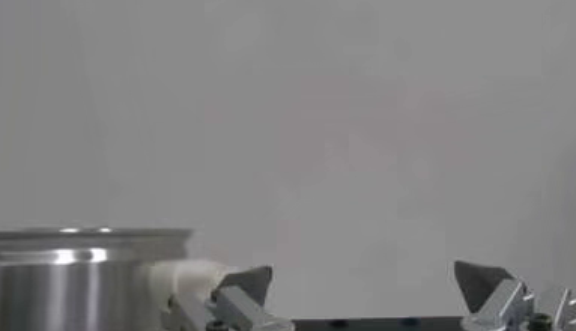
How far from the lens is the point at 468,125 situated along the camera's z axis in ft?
2.265

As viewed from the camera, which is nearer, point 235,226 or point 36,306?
point 36,306

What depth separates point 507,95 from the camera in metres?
0.683

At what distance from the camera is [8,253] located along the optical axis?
0.272 m

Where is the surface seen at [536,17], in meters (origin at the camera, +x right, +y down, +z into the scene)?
(0.364, -0.218, 0.686)

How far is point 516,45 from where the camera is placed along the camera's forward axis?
2.258 ft

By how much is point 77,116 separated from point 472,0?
0.613 metres

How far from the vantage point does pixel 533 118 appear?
26.47 inches

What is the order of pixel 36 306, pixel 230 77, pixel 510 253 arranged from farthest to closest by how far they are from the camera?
1. pixel 230 77
2. pixel 510 253
3. pixel 36 306

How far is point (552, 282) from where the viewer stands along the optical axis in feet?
2.092

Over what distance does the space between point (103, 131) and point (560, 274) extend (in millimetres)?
691

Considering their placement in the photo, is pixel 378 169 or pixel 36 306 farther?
pixel 378 169

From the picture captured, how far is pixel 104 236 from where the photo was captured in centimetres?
30.7

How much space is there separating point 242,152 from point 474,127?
34.0 centimetres

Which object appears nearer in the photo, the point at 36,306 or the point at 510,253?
the point at 36,306

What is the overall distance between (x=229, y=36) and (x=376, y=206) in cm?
33.8

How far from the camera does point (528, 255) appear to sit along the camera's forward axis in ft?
2.137

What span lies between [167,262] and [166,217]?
410 mm

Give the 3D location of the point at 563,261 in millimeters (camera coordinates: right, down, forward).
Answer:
(381, 132, 641)

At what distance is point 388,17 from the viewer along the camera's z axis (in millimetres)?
726

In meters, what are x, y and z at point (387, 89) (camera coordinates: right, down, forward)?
(0.148, -0.112, 0.721)

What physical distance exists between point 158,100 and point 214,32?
132 mm

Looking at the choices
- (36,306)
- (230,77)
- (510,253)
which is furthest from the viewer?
(230,77)
